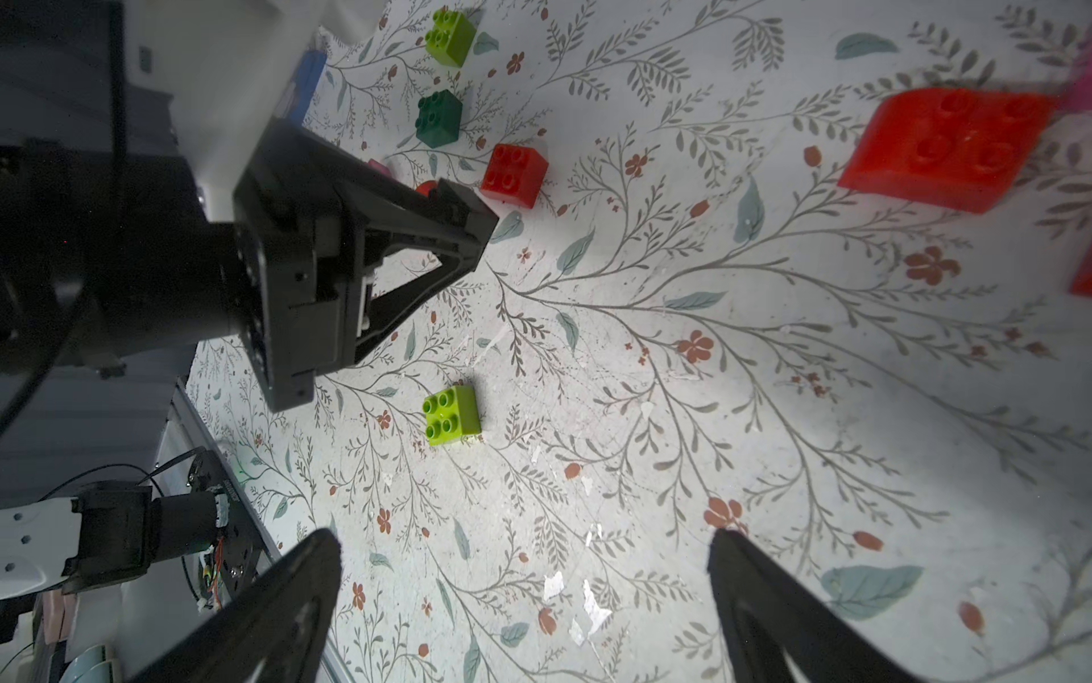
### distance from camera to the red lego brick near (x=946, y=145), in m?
The depth is 0.137 metres.

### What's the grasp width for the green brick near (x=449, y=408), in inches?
Maybe 1.4 inches.

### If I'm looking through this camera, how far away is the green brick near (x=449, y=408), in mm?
It's about 259 millimetres away.

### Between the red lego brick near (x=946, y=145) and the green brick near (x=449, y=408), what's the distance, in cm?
It comes to 26.2 centimetres.

